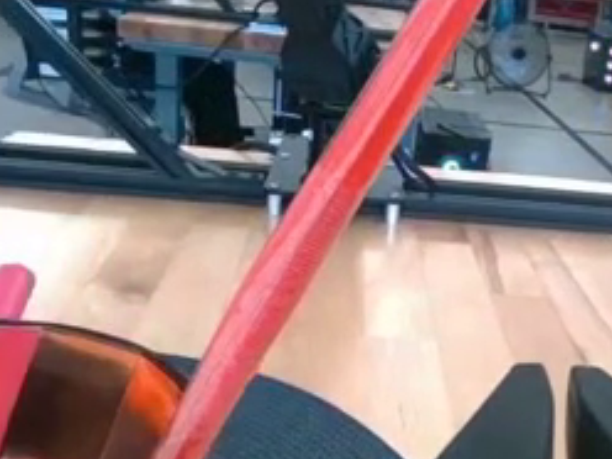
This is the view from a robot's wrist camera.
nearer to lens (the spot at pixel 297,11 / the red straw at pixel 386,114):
The red straw at pixel 386,114
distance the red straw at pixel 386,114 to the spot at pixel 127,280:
0.549m
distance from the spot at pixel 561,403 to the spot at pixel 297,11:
0.354m
